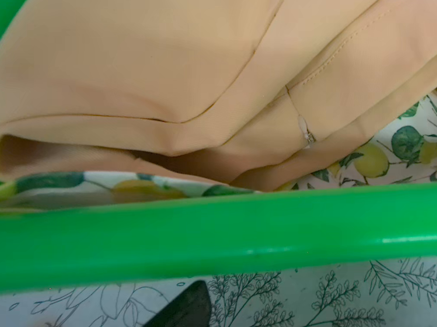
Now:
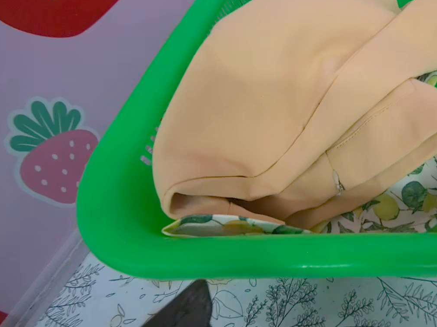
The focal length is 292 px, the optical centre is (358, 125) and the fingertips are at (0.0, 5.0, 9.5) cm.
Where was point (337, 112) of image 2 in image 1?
[302, 27]
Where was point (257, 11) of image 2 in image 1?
out of view
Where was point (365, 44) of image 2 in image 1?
out of view
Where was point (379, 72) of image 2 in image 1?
out of view
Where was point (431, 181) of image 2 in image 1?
[427, 125]
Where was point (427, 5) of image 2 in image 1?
out of view
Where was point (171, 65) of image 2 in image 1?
out of view
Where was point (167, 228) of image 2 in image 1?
out of view
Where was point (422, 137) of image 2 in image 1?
[426, 55]
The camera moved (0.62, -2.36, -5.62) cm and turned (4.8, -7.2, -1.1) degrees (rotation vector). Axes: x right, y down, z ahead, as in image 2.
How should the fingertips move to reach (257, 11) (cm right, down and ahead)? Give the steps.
Match in image 1: out of view, so can't triangulate
Depth by eye ≈ 24.0 cm
Right of the camera ≈ -8.3 cm
Down from the camera ≈ -8.9 cm
From the fingertips = (right, down, depth) - fingertips = (-8.3, -8.9, 24.0) - (0.0, 5.0, 9.5) = (-8.3, -13.9, 14.5) cm
If I closed now, would that point be between the fingertips? no
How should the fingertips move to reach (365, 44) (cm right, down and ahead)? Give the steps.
Match in image 1: out of view, so can't triangulate
Depth by eye ≈ 22.1 cm
Right of the camera ≈ 0.6 cm
Down from the camera ≈ -5.8 cm
From the fingertips = (right, down, depth) - fingertips = (0.6, -5.8, 22.1) - (0.0, 5.0, 9.5) = (0.6, -10.8, 12.6) cm
If I closed now, would that point be between the fingertips? no
